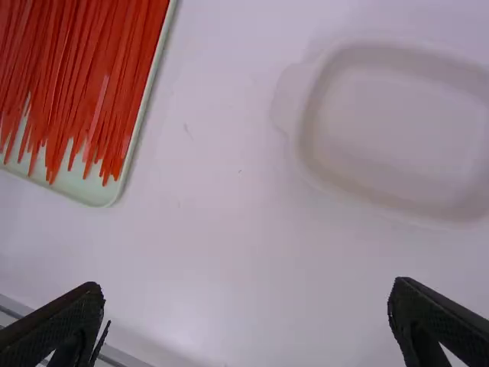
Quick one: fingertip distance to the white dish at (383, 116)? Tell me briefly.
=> Looks like 25.6 cm.
